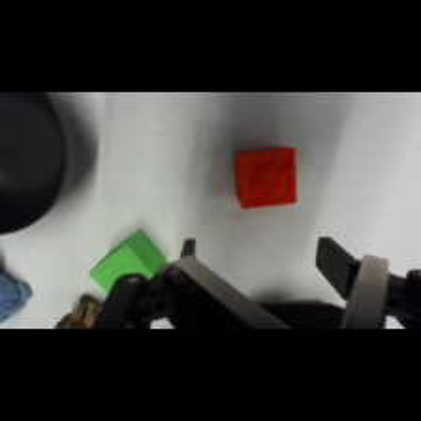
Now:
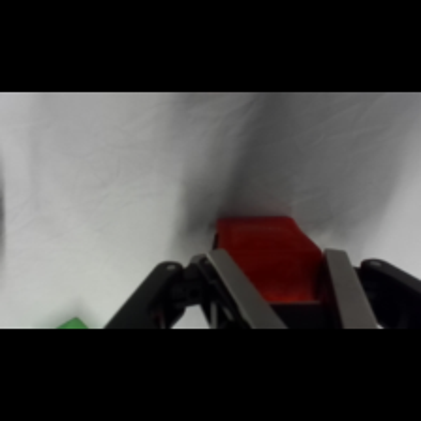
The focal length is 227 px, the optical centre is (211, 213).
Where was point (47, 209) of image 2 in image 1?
[126, 150]
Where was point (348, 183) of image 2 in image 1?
[311, 119]
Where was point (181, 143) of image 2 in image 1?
[209, 101]
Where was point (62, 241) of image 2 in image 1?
[134, 172]
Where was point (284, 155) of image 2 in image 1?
[271, 104]
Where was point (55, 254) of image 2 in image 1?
[129, 182]
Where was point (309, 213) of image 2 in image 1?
[289, 141]
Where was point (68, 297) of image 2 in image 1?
[136, 213]
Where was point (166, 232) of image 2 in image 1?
[201, 160]
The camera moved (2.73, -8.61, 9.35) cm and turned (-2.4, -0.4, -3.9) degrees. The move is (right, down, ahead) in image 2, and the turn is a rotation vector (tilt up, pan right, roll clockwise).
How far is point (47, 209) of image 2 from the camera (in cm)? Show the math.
Same point in image 1: (126, 150)
Lens distortion: small
With the camera's turn undone = (126, 150) rotated by (2.4, 0.4, 3.9) degrees = (132, 134)
Shift in x = 132 - 47 = 85 px
Pixels from centre = 132 - 211 = -79 px
Depth = (focal length * move right - pixels from centre * move ahead) / shift = (227 * 2.73 - (-79) * 9.35) / 85 = (619.71 - (-738.65)) / 85 = 1358.36 / 85 = 16.0 cm
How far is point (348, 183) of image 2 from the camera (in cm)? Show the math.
Same point in image 1: (311, 119)
Lens distortion: small
With the camera's turn undone = (311, 119) rotated by (2.4, 0.4, 3.9) degrees = (321, 115)
Shift in y = 115 - 183 = -68 px
Pixels from centre = 115 - 213 = -98 px
Depth = (focal length * move down - pixels from centre * move ahead) / shift = (227 * (-8.61) - (-98) * 9.35) / (-68) = (-1954.47 - (-916.3)) / (-68) = -1038.17 / (-68) = 15.3 cm
